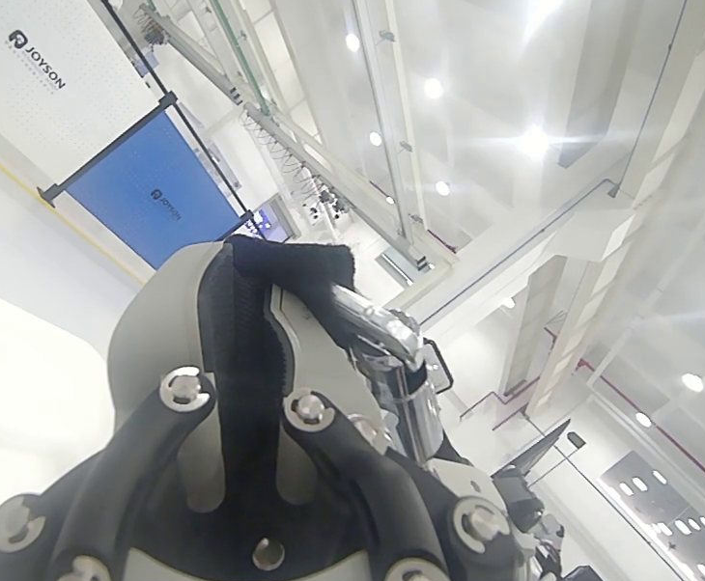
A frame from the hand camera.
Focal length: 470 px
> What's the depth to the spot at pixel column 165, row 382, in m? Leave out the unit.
0.09
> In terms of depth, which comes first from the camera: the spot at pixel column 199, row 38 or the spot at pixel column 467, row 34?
spot at pixel column 467, row 34
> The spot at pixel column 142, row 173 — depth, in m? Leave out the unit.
2.97
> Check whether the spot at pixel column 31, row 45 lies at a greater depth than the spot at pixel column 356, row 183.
No
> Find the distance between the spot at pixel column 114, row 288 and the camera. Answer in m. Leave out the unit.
3.12
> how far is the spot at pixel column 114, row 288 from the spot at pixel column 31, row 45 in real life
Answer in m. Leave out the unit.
1.63
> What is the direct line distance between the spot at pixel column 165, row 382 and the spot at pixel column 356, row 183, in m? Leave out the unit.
6.56
